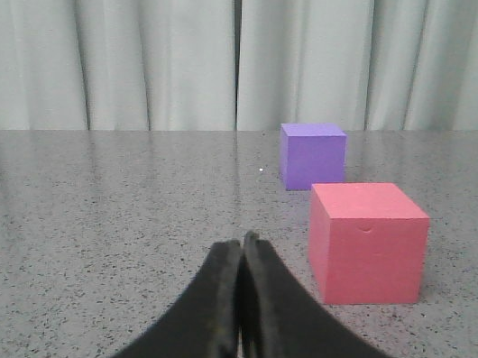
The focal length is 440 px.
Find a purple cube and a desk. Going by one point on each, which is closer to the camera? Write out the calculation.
Purple cube: pixel (312, 153), depth ~ 46.2 cm
Desk: pixel (87, 241), depth ~ 36.5 cm
Comparison: 36.5 < 46.2
Closer: desk
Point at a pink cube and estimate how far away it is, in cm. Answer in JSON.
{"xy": [367, 241], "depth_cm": 27.4}
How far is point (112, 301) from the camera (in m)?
0.288
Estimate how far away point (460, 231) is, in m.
0.389
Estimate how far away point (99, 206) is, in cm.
43.0
